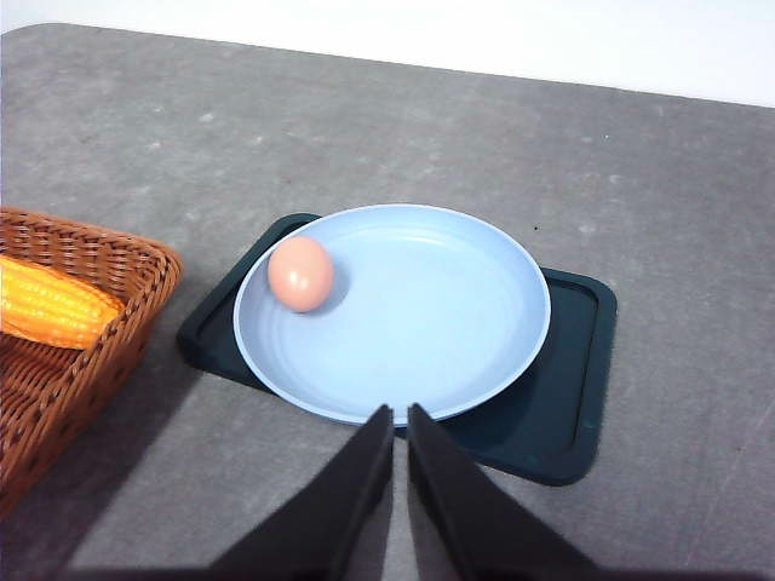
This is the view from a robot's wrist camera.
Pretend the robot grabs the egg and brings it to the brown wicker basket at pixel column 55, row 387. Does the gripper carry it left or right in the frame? left
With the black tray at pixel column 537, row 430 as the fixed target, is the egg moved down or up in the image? down
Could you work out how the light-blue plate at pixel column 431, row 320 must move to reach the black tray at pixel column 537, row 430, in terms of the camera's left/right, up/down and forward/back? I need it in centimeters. right by 5.6 centimetres, down by 5.9 centimetres and back by 5.8 centimetres
